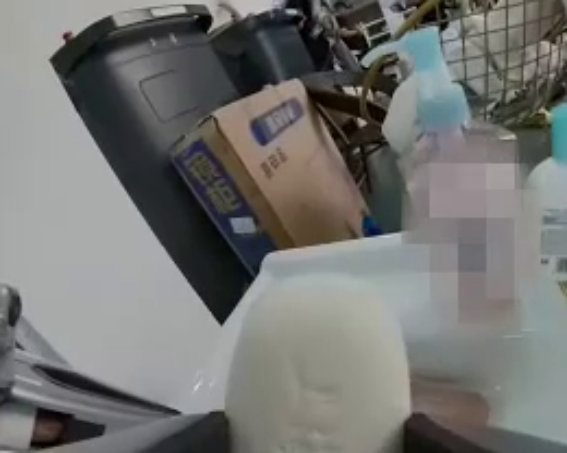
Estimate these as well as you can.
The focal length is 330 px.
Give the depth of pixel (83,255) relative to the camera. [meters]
~0.444m.
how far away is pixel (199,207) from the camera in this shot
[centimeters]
~84.1cm.
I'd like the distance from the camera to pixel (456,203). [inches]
~7.0in.
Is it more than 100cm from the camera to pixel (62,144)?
No.
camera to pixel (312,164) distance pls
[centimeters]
~102.9cm.
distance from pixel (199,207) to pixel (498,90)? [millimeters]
~718mm.
